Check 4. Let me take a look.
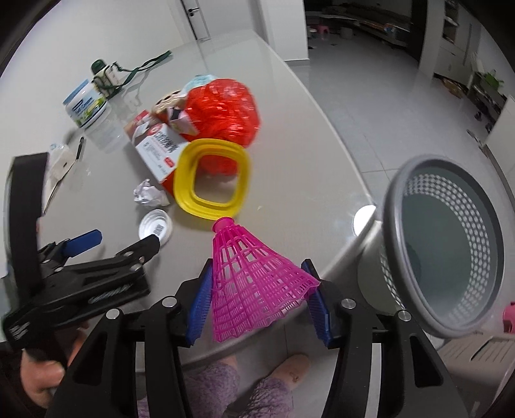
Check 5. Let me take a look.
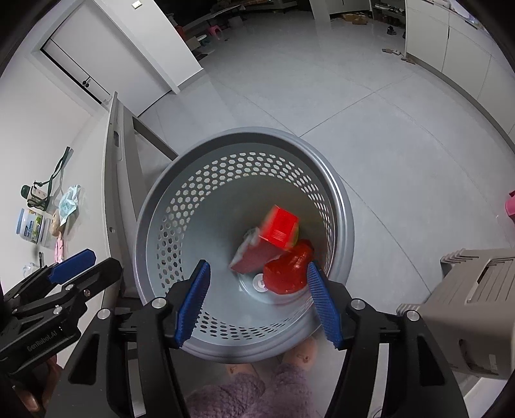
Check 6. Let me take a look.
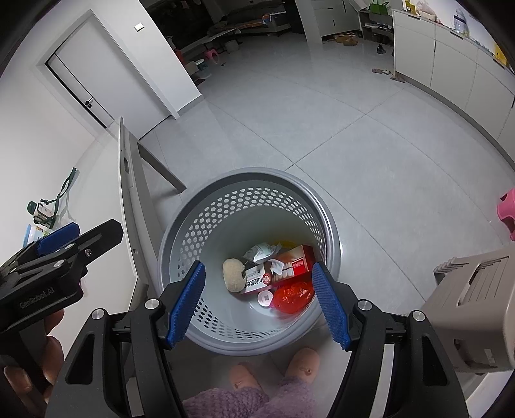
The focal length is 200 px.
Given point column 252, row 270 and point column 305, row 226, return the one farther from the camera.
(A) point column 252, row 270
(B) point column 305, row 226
(A)
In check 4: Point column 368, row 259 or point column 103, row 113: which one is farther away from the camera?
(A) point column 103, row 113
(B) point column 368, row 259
(A)
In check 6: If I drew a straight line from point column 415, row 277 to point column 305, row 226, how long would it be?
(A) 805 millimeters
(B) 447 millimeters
(A)
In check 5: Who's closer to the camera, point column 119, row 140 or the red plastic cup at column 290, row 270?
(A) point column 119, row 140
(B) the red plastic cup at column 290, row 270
(B)
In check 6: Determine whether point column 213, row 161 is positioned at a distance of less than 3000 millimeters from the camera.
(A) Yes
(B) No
(A)
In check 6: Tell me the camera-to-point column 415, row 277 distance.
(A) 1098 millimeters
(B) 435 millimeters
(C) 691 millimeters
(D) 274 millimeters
(C)
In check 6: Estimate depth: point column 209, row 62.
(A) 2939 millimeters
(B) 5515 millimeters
(A)
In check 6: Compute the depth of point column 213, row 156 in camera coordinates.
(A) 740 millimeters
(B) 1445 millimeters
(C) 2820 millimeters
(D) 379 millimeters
(B)
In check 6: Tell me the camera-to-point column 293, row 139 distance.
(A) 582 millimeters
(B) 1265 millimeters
(B)
